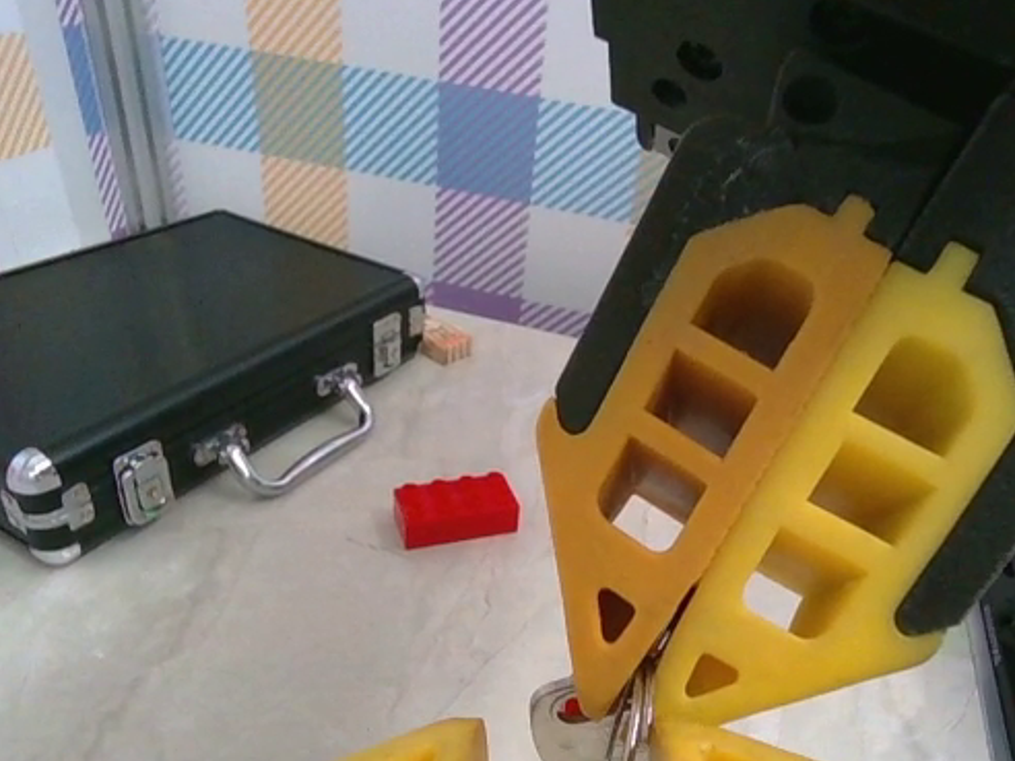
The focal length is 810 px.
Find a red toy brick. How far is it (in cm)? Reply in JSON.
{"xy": [438, 512], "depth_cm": 43.4}
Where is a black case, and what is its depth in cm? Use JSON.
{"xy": [67, 368], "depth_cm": 42.5}
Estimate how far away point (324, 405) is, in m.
0.523
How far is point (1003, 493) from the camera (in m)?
0.081
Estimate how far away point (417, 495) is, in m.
0.441
